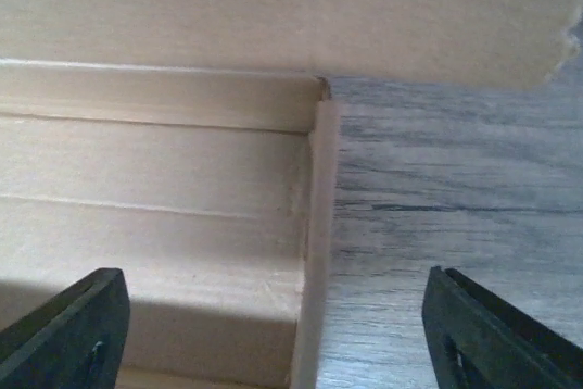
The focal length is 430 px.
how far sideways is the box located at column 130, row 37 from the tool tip 3.4 centimetres left
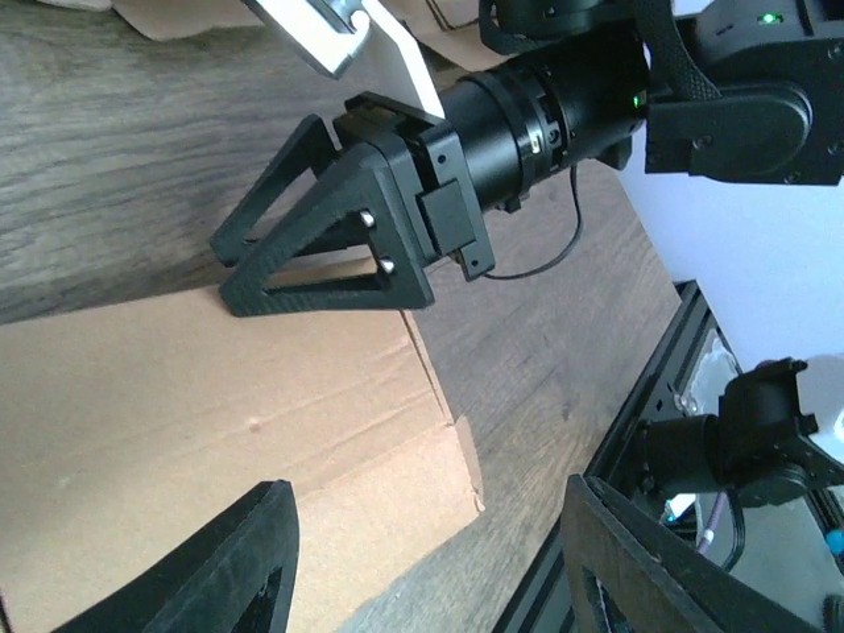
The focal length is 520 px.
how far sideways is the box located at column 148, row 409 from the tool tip 9.4 centimetres left
